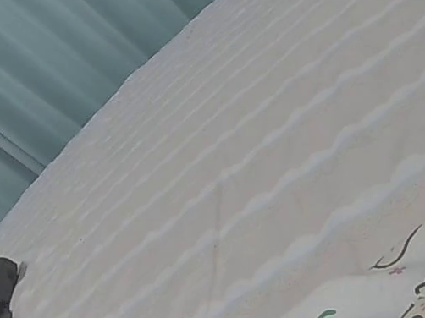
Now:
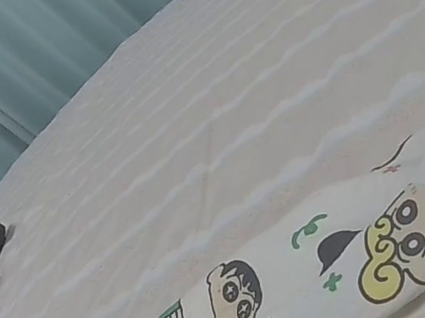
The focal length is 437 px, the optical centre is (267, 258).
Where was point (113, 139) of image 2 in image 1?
[123, 186]
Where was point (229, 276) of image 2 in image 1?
out of view
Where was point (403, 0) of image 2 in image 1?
[406, 69]
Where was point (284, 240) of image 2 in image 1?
out of view
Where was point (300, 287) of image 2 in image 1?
out of view
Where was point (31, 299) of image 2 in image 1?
out of view
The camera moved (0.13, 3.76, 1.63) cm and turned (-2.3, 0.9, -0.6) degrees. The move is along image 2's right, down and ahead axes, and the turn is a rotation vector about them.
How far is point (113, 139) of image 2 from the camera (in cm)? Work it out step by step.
In image 1: (123, 186)
Lens distortion: too large to triangulate
Depth by eye ≈ 60.0 cm
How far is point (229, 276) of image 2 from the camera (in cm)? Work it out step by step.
In image 1: out of view, so can't triangulate
Depth by eye ≈ 22.9 cm
